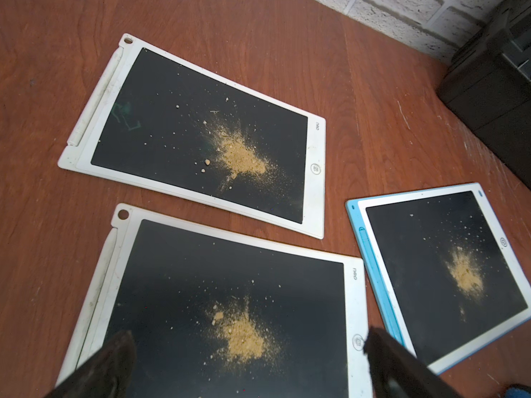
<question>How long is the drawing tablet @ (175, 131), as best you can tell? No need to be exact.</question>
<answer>approx. 25cm</answer>
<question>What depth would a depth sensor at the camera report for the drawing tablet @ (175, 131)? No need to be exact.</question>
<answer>approx. 24cm</answer>
